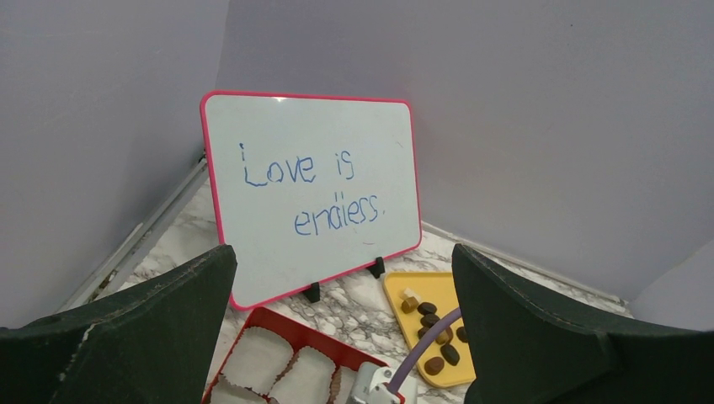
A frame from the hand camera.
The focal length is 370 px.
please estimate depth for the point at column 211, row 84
716 mm.
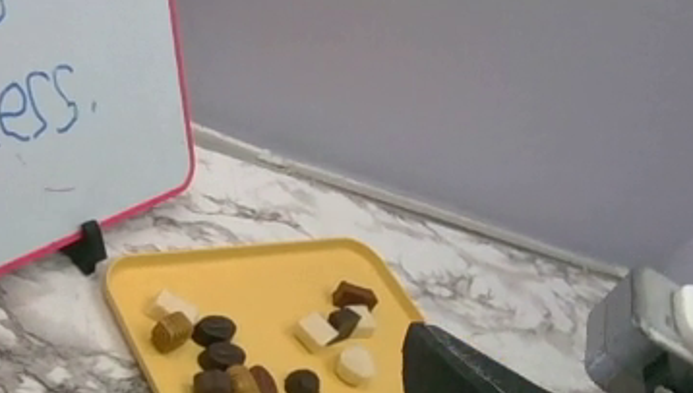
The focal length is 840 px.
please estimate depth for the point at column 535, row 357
870 mm.
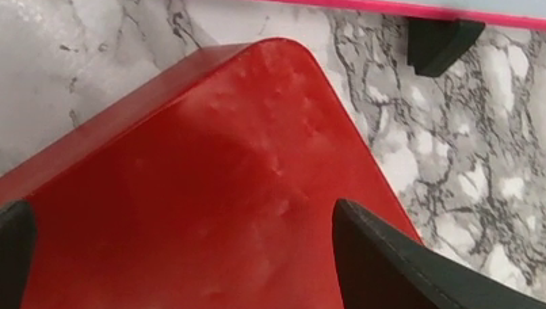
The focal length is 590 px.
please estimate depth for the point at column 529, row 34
292 mm.
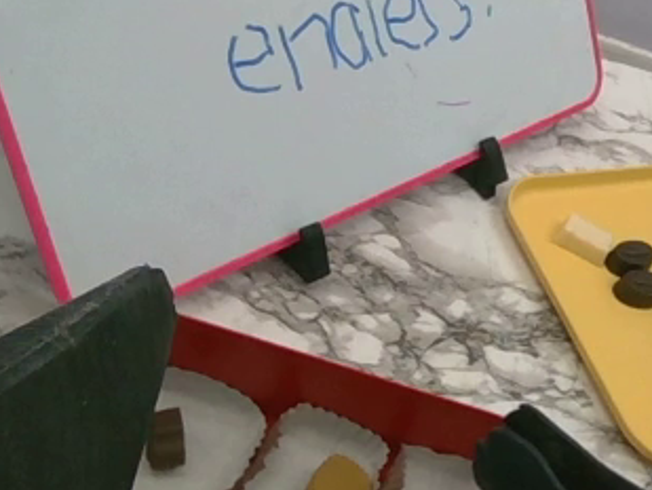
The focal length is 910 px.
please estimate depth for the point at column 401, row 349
517 mm.
